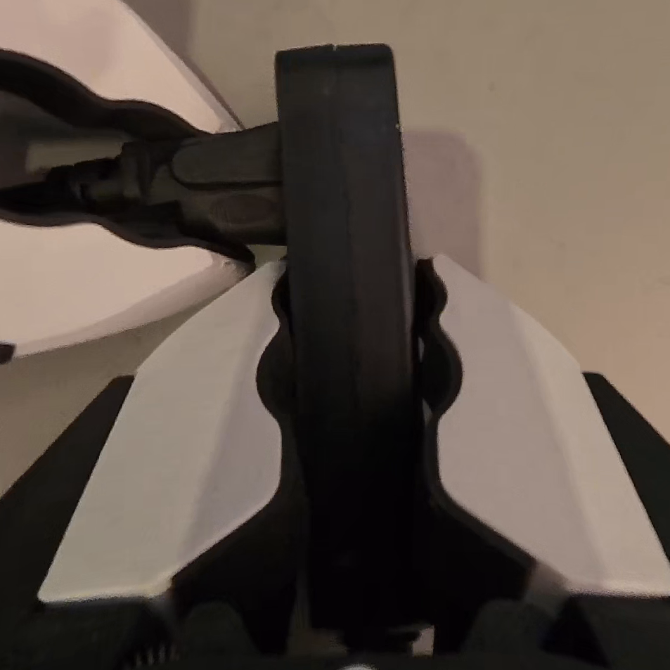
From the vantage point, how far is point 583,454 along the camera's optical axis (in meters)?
0.079

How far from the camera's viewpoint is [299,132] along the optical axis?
0.363 feet

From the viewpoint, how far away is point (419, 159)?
0.146 metres

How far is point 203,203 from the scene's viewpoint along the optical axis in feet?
0.402

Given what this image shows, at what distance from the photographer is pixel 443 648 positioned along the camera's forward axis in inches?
5.12

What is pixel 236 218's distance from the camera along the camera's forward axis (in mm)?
123

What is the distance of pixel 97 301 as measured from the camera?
110 millimetres

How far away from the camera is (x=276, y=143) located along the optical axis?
12.0 centimetres

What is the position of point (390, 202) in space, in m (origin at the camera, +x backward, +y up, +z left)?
(-0.110, 0.026, -0.011)

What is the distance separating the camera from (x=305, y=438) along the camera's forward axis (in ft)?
0.365

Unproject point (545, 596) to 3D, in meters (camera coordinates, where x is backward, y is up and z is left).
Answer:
(-0.064, -0.029, -0.024)
